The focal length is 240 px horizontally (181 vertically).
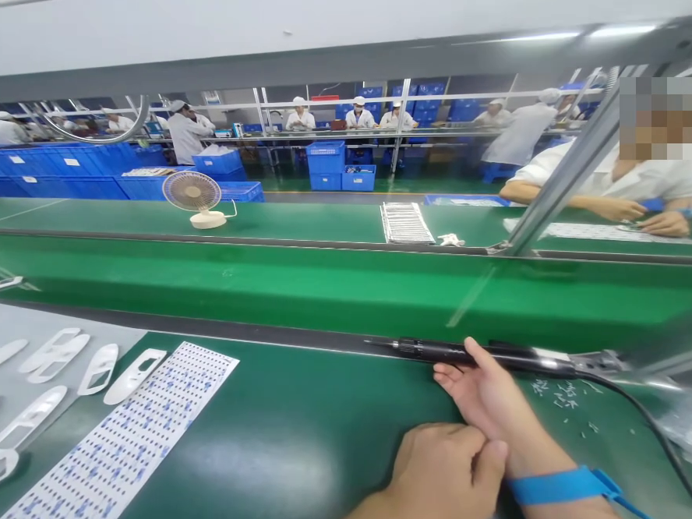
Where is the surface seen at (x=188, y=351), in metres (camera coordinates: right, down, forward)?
(-0.262, 0.203, 0.389)

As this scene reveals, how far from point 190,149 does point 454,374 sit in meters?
4.618

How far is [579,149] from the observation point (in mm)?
432

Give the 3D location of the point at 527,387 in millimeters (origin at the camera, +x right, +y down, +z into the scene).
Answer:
(249, 234, 365)

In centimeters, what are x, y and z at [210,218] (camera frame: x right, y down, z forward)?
(-46.5, -18.9, 78.3)

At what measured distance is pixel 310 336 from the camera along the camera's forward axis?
1.375 feet

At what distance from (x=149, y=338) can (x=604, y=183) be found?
57.06 inches

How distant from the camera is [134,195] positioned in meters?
2.165

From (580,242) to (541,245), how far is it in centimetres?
12.0

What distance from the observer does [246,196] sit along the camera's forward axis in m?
1.996

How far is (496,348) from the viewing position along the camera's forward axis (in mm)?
366

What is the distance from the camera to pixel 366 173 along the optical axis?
3382mm

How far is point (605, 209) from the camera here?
78.7 cm

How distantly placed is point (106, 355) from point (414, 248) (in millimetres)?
686

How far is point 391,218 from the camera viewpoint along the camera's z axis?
78.2 centimetres

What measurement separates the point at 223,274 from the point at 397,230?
0.494m

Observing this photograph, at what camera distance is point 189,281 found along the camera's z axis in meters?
0.543
